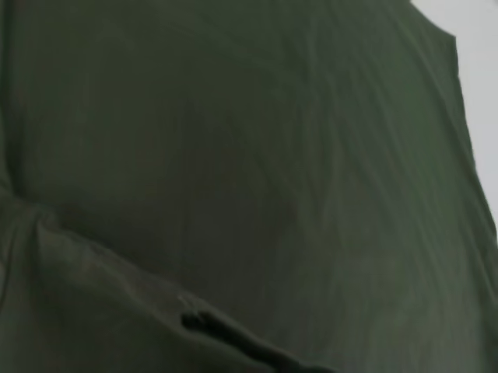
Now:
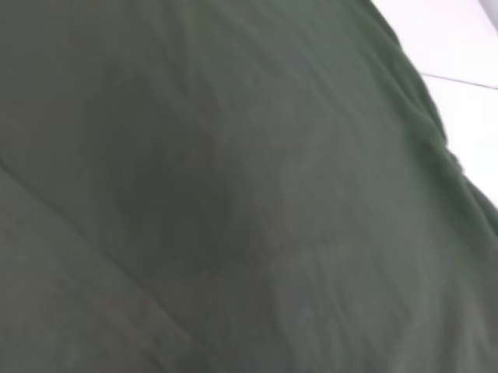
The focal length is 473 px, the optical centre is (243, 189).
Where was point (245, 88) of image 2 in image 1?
[364, 235]
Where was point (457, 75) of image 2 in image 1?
out of view
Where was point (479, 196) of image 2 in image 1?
out of view
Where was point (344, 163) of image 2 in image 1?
[425, 332]
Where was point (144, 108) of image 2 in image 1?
[287, 229]
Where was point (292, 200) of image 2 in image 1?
[376, 352]
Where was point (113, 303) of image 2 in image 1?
out of view
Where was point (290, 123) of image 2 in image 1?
[391, 278]
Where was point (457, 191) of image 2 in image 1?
out of view
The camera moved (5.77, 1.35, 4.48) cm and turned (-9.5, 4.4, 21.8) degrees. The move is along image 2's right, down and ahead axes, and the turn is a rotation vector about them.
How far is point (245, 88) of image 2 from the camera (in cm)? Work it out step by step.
In image 1: (364, 235)
Lens distortion: small
Without the rotation = (364, 235) rotated by (9.5, -4.4, -21.8) degrees = (321, 117)
Parallax in x = 321 - 245 = 76 px
Pixels from centre = 321 - 243 = 78 px
Depth = (focal length × move right - pixels from centre × move ahead) / parallax = (473 × 5.77 - 78 × 4.48) / 76 = (2729.21 - 349.44) / 76 = 2379.77 / 76 = 31.3 cm
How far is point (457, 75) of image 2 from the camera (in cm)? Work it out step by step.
In image 1: out of view, so can't triangulate
Estimated depth ≈ 53.1 cm
